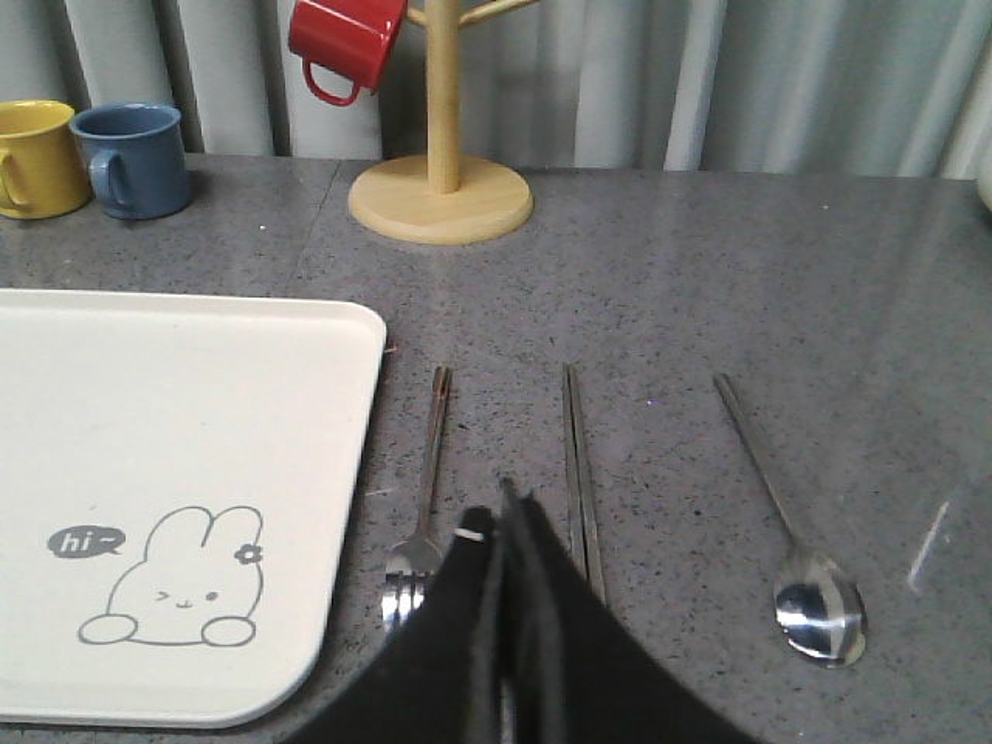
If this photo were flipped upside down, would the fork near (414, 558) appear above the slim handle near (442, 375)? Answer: yes
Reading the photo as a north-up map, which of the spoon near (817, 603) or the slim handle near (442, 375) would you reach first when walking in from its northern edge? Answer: the slim handle
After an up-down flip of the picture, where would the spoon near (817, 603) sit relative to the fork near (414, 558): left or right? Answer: right
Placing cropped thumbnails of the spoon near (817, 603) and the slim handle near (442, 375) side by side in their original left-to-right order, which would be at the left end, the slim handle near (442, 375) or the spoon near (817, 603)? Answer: the slim handle
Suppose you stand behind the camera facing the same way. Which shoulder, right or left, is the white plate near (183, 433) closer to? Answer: left
